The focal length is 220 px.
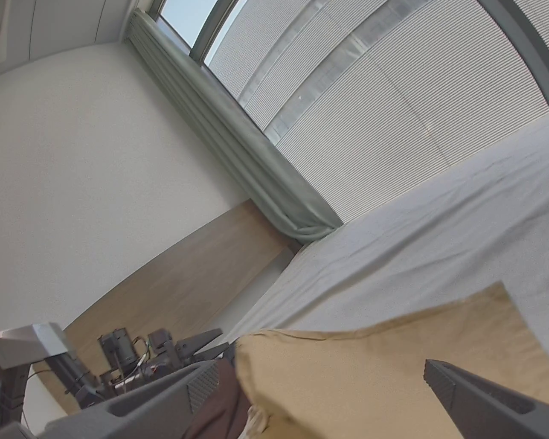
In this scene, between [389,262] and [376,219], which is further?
[376,219]

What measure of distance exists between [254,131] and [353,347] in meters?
1.26

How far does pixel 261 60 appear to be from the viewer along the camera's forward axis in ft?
3.95

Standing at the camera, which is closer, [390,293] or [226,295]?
[390,293]

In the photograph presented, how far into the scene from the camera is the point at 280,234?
1410mm

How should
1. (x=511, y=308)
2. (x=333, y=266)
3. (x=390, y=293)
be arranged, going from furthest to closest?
1. (x=333, y=266)
2. (x=390, y=293)
3. (x=511, y=308)

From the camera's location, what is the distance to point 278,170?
1275 mm

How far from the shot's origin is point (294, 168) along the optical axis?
129.3cm

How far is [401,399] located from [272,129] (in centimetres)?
141.1

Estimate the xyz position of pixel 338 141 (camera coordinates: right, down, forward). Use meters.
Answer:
(0.327, -0.430, 1.138)

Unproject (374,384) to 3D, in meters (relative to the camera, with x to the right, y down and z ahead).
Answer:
(0.115, 0.199, 0.202)

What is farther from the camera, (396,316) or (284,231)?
(284,231)

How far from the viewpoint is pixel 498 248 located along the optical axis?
0.716ft

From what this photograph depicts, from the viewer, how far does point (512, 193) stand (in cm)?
28.4

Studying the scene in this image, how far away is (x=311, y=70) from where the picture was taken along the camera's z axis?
1.07 meters

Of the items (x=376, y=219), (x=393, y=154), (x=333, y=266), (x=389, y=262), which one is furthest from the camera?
(x=393, y=154)

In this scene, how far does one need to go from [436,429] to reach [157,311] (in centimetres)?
102.2

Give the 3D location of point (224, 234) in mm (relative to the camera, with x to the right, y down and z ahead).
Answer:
(-280, 76, 1235)

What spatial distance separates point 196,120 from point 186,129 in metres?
0.14

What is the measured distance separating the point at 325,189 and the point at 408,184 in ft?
1.59

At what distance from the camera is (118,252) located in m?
0.94

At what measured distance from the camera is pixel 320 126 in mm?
1165

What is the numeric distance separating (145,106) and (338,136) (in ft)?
4.44
